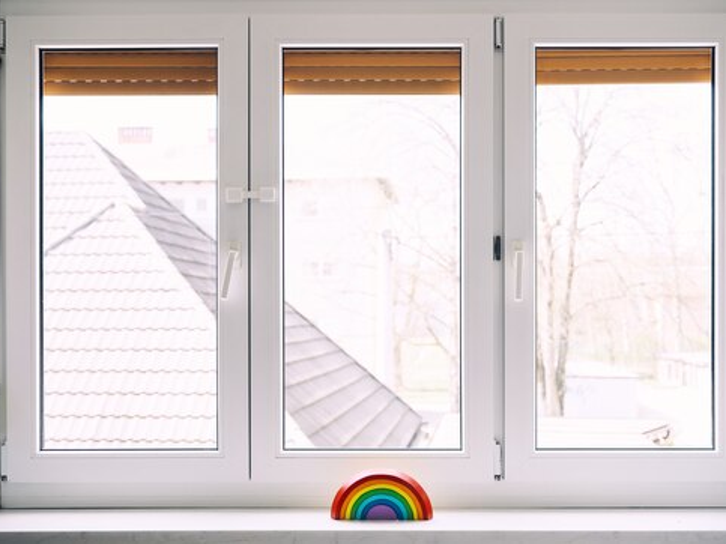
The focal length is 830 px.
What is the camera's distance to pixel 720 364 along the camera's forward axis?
1.93 metres

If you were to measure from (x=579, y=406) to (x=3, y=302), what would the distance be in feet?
4.56

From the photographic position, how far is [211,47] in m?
1.97

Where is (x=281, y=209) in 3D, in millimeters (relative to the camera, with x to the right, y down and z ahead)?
(-192, -147, 1958)

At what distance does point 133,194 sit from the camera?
2003 mm

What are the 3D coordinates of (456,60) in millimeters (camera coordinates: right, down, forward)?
(221, -501, 1960)

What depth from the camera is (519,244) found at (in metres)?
1.93

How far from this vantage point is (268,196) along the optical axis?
1.94 metres

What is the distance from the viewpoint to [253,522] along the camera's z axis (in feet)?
6.05

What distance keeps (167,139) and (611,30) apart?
42.4 inches

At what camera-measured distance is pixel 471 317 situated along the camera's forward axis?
1934 millimetres

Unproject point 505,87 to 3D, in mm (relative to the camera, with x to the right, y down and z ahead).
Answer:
(335, -432, 1936)

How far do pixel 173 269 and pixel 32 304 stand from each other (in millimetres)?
335

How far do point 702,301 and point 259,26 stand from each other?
4.05 feet

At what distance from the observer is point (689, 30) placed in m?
1.92

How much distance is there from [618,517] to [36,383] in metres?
1.38

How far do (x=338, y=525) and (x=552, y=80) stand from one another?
1.14 metres

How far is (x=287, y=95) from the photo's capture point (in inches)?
77.7
